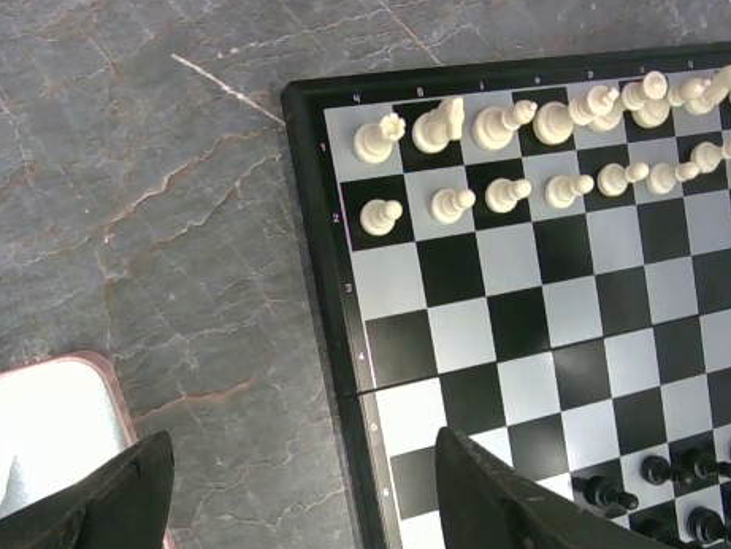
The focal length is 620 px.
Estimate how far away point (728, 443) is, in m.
0.343
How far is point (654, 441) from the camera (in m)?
0.329
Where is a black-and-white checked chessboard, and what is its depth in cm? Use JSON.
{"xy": [598, 334], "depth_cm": 31.7}
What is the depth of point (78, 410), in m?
0.266
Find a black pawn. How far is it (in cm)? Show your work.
Location: (603, 492)
Edge pixels: (586, 487), (637, 504)
Apparent size = √((637 - 586)² + (504 - 487)²) = 54 px
True size ≈ 2.5 cm
Distance = focal length × true size / apparent size = 620 × 2.5 / 54 = 28.7 cm
